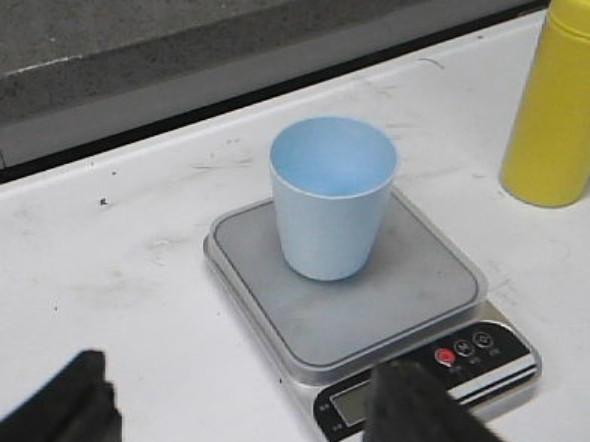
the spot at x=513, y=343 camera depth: 45.4 cm
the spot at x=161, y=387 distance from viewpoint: 44.7 cm
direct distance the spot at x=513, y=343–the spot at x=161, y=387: 21.5 cm
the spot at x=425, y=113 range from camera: 66.4 cm
